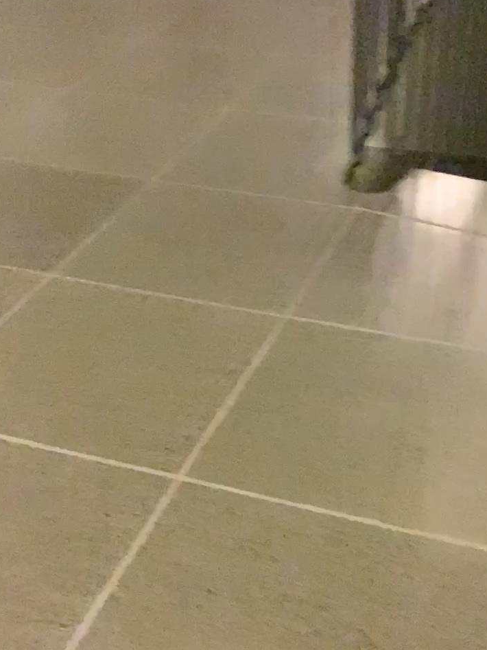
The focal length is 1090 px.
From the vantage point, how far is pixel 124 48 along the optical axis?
15.3ft

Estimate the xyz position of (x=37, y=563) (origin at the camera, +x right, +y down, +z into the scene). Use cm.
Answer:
(-38, 44, 205)

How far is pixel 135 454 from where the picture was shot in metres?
2.32

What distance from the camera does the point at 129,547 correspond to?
2071 millimetres

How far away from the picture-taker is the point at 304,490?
2.20m

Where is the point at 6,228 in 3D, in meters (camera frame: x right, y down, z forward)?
(-0.71, -0.29, 3.25)

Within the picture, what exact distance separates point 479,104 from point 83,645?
2.81 m

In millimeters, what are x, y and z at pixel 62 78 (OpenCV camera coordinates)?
(-722, -984, 4346)

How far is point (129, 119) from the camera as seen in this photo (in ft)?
13.0

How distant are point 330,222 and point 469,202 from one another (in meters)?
0.44

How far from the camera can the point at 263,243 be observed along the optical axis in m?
3.12

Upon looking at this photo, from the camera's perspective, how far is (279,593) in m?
1.97

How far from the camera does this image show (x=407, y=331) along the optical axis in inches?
106

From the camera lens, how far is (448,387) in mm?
2487

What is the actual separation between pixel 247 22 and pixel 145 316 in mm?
2524
